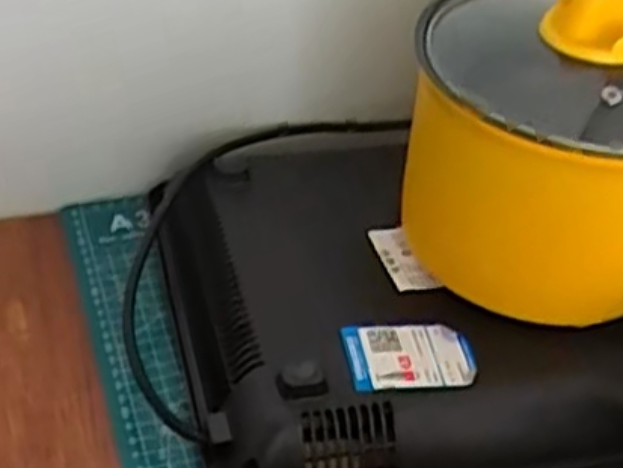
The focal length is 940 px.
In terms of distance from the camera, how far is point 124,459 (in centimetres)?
48.0

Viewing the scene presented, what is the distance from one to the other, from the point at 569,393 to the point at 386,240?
0.451ft

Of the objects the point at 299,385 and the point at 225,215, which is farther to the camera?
the point at 225,215

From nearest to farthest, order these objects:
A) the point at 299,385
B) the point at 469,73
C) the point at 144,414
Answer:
the point at 299,385 < the point at 144,414 < the point at 469,73

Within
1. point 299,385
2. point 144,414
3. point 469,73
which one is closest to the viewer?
point 299,385

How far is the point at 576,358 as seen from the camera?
0.512m

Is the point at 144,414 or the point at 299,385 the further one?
the point at 144,414

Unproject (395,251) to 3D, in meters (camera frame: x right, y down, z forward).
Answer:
(0.049, 0.011, 0.563)

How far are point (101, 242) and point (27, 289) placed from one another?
6.4 cm

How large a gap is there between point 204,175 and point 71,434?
0.583 ft

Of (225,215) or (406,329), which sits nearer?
(406,329)

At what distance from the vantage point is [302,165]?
61.3 centimetres

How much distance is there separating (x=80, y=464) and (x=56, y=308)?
11.6 cm

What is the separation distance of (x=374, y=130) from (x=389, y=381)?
265 mm

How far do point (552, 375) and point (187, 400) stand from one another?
0.196m

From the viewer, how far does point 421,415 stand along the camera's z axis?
1.569 ft

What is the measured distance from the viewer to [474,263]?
537 mm

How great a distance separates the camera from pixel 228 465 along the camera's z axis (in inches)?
18.06

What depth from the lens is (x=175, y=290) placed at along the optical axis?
0.563 meters

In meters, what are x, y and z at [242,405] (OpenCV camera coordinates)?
(-0.035, 0.087, 0.473)

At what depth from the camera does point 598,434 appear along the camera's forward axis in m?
0.499

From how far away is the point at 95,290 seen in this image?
0.587 meters

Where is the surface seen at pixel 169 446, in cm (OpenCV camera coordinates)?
(-7.5, 11.3, 49.3)
